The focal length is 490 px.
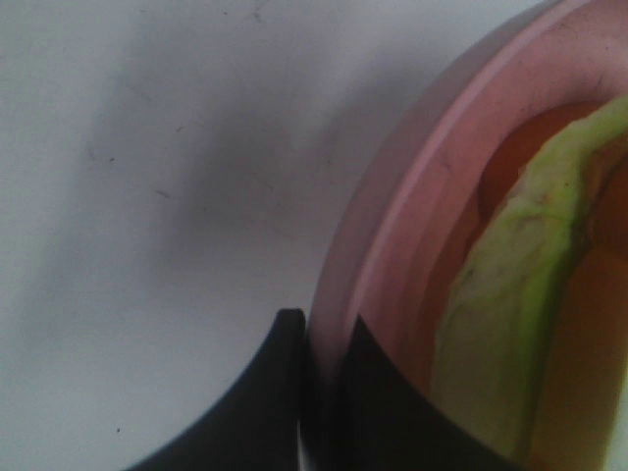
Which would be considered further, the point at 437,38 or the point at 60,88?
the point at 437,38

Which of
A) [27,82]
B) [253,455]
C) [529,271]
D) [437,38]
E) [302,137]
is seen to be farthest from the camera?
[437,38]

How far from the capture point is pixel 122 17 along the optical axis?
178 mm

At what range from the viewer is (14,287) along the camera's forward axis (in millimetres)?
174

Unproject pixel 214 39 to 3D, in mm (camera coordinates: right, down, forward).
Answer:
(-39, -70, 194)

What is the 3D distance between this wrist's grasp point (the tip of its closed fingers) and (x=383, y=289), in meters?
0.022

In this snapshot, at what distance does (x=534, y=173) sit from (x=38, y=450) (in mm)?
197

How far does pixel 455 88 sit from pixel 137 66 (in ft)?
0.424

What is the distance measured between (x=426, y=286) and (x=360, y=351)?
0.144ft

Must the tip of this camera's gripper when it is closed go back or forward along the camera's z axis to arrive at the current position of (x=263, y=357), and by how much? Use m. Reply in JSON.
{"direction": "back", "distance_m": 0.030}

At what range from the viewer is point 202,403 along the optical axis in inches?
8.45

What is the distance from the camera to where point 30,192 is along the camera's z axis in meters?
0.172

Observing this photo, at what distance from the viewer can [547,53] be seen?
0.426 feet

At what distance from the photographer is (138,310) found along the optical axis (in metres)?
0.196

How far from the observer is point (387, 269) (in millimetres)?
126

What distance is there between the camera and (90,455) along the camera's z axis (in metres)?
0.195

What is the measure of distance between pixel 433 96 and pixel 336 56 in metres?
0.128

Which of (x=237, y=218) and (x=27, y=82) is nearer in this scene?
(x=27, y=82)

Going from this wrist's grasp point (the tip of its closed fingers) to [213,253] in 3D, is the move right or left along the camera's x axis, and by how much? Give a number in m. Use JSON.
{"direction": "left", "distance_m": 0.042}

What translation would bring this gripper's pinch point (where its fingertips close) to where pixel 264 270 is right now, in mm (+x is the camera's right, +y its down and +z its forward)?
(-22, -7, 99)

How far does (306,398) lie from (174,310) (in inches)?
4.59

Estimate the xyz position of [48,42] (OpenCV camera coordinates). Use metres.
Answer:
(-0.090, -0.059, 0.168)

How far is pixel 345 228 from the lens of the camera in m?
0.103

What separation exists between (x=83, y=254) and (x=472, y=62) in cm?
15.0

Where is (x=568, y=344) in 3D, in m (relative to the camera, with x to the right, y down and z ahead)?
(0.061, 0.031, 0.118)

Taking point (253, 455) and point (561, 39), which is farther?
point (561, 39)

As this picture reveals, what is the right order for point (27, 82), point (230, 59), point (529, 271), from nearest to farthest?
point (529, 271) < point (27, 82) < point (230, 59)
